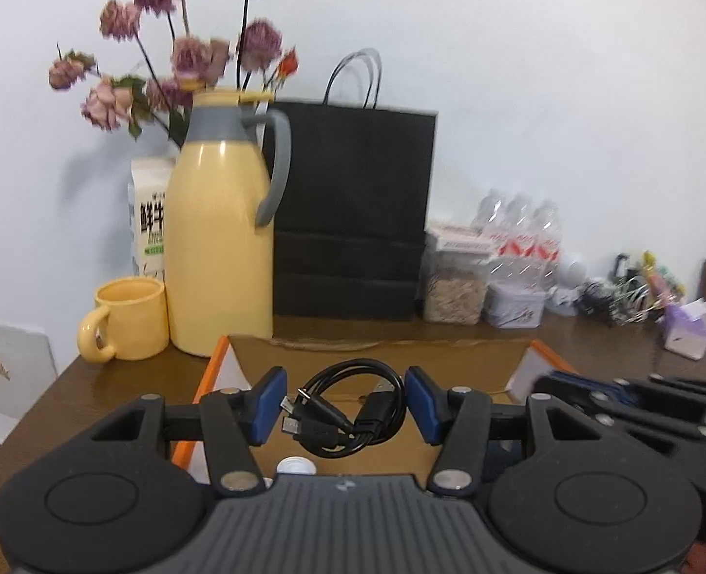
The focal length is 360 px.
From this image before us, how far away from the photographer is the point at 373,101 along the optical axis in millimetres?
575

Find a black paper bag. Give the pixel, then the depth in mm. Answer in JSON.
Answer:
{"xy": [354, 203], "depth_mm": 524}

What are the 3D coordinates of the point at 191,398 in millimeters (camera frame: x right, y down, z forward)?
(-164, 114, 333)

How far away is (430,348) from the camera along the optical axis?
0.357 metres

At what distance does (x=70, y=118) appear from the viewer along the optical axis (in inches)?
20.06

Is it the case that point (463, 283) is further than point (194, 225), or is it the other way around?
point (463, 283)

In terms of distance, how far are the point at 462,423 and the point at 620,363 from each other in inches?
22.75

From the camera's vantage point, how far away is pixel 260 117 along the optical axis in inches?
13.86

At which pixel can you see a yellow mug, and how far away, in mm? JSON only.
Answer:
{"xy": [128, 320], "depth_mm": 360}

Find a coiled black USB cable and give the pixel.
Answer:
(350,413)

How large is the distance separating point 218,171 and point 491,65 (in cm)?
54.8

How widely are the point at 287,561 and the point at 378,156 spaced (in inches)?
20.41

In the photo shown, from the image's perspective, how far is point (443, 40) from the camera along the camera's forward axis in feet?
1.784

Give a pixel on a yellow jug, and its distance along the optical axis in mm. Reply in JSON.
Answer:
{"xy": [218, 233], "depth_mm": 372}

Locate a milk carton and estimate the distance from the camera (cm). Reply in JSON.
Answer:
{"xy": [147, 213], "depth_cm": 42.6}

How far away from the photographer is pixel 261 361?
1.100ft

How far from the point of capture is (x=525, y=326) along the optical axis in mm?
588

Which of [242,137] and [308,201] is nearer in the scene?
[242,137]

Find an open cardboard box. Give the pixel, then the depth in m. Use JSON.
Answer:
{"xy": [252, 350], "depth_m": 0.330}

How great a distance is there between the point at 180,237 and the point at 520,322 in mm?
541

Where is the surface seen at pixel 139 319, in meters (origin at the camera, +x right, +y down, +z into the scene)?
(-0.246, 0.038, 0.368)

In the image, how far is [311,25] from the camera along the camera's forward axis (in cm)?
51.7

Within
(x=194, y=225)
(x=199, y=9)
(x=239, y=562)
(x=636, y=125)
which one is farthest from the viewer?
(x=636, y=125)
